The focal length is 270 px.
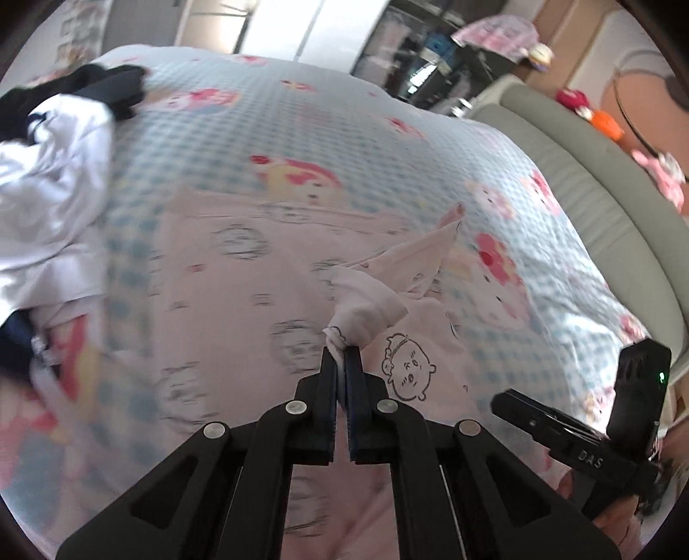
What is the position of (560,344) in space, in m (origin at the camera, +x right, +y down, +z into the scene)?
(0.382, 0.099, 0.330)

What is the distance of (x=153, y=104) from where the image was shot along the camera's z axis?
1.078 ft

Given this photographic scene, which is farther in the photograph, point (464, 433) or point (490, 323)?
point (490, 323)

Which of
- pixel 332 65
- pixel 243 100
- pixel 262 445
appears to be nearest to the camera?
pixel 262 445

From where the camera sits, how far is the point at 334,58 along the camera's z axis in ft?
4.218

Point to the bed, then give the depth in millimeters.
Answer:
(302, 142), 391 millimeters

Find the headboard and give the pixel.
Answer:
(603, 181)

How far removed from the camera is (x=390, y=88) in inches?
60.34

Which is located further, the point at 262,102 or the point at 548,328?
the point at 262,102

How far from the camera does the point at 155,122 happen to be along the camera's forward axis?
294 millimetres

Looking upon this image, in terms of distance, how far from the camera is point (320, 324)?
0.620 feet

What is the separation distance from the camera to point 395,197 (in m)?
0.381

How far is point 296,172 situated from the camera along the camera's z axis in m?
0.322

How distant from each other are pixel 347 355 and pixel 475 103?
160.4 centimetres

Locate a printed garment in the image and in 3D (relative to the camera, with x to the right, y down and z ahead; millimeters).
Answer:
(241,301), at (-67, 10, 176)

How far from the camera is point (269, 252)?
0.697 feet

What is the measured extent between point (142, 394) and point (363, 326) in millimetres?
133

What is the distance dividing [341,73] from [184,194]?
1077mm

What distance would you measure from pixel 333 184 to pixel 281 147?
0.111 metres

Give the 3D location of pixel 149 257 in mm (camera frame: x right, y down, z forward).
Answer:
(-144, -22, 166)
